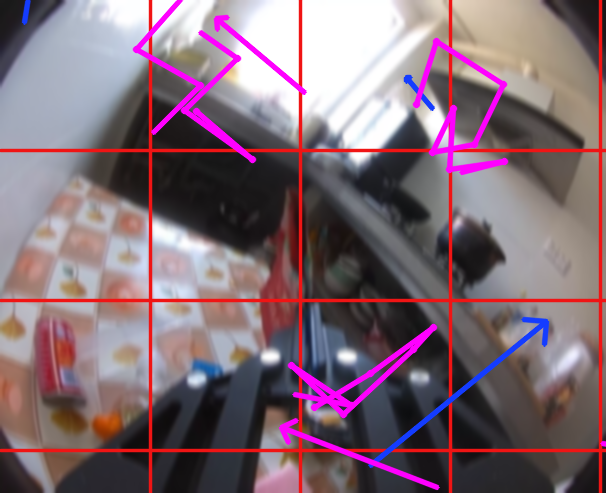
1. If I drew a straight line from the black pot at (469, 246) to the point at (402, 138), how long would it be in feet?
2.7
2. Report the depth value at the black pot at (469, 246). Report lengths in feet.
2.2
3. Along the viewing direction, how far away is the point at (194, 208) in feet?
4.7
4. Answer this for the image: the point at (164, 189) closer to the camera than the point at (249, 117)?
no
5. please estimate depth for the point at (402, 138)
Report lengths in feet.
3.8
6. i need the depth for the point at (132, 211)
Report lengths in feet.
1.4
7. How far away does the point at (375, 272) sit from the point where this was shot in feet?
4.5
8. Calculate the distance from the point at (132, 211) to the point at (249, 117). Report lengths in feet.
2.4
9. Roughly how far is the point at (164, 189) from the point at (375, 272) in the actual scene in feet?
4.7
